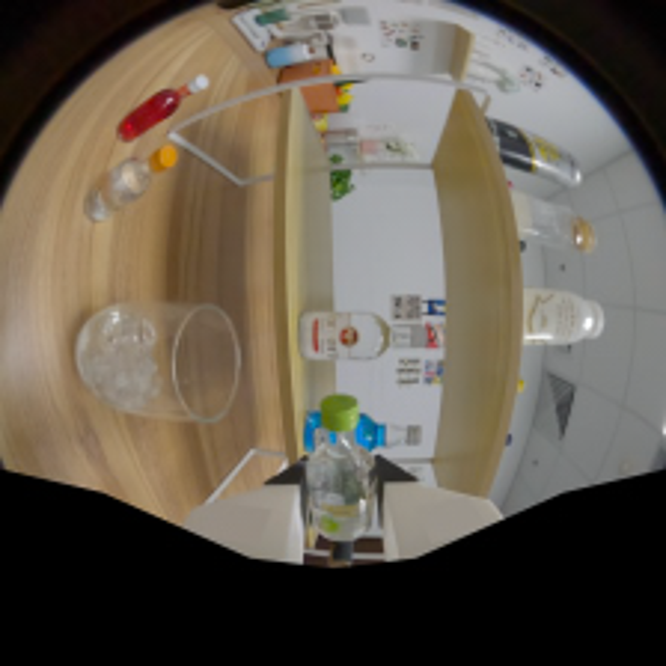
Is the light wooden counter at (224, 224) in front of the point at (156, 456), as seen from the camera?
No
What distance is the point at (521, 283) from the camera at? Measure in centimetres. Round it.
Looks like 15 centimetres.
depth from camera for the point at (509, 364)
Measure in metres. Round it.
It's about 0.16 metres away.
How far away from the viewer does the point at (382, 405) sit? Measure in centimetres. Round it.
206 centimetres from the camera.
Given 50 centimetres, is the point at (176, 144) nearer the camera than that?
Yes
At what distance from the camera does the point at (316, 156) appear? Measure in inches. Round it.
The point at (316, 156) sits about 10 inches away.
